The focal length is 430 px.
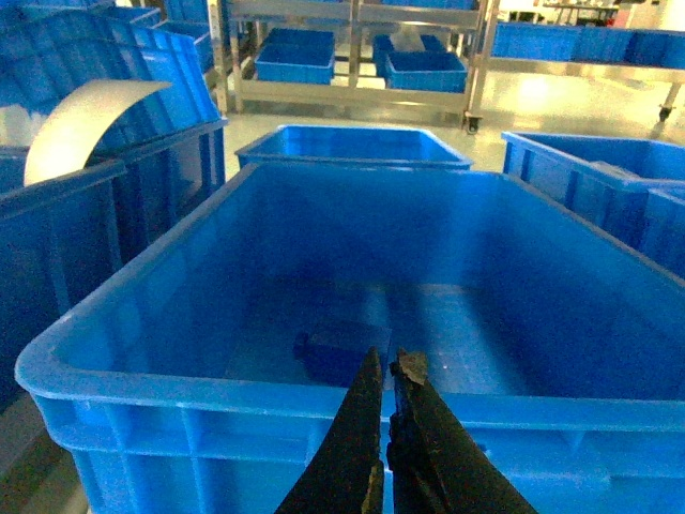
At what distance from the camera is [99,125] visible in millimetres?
452

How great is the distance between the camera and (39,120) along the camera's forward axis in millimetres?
535

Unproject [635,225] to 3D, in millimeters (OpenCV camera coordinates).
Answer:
(349, -53, 534)

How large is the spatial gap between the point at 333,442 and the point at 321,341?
0.31 metres

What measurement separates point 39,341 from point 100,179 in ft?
1.11

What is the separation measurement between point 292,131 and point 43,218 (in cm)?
64.5

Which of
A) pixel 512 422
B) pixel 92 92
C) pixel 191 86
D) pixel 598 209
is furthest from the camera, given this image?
pixel 191 86

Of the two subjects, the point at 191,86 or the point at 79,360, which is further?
the point at 191,86

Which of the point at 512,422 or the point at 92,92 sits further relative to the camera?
the point at 92,92

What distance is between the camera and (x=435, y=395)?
3.37 inches

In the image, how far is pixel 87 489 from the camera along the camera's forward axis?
0.18m

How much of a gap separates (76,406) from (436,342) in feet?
1.25

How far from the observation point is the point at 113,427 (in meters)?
0.15

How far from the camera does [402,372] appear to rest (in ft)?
0.30

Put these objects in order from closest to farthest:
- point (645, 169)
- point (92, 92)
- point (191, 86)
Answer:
point (92, 92) → point (191, 86) → point (645, 169)

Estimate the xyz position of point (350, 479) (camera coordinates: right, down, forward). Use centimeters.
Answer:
(0.0, 3.1, 6.3)

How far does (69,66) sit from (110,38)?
0.08m

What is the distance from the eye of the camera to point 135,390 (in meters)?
0.14

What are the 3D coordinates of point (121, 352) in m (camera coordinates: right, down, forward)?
(-0.111, 0.041, 0.206)

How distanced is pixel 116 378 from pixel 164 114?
61.6 cm

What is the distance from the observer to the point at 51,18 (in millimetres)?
499

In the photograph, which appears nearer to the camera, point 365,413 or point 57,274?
point 365,413

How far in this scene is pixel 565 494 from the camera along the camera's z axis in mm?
147
